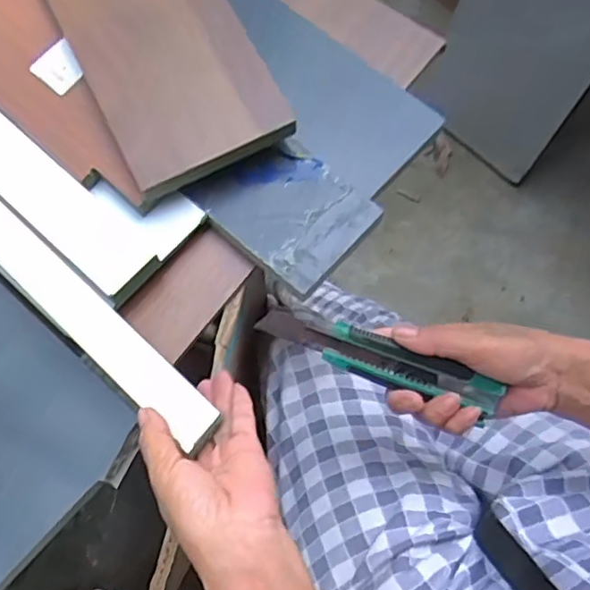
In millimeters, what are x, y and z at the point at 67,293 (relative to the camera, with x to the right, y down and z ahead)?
(-160, 0, 426)

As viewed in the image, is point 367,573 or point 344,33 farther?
point 344,33

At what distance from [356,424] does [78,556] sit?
46.6cm

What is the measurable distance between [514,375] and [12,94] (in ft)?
1.49

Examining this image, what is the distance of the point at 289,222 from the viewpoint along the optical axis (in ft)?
1.64

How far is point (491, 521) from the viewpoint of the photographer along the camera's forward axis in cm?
41.5

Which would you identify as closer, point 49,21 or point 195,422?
point 195,422

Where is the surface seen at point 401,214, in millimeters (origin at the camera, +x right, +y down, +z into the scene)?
(202, -147, 1227)

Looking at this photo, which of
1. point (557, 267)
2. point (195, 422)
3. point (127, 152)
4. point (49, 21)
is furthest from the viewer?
point (557, 267)

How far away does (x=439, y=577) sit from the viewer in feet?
1.31

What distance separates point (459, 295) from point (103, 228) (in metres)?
0.81

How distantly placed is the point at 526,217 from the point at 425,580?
1.00 metres

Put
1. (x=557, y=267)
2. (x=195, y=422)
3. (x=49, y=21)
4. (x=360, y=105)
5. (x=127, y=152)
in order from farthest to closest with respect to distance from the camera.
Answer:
(x=557, y=267) → (x=360, y=105) → (x=49, y=21) → (x=127, y=152) → (x=195, y=422)

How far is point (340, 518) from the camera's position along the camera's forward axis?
46.0 centimetres

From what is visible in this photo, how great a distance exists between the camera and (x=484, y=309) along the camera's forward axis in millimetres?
1147

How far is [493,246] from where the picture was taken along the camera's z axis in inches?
48.38

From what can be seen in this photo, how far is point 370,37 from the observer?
0.63 meters

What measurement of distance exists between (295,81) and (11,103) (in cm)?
26.3

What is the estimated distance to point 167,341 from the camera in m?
0.48

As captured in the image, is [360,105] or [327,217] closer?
[327,217]

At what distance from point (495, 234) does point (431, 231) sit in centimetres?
12.5

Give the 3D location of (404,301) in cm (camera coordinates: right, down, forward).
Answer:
(20.0, 1.8, 115.8)

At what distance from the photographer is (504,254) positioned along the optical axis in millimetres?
1219
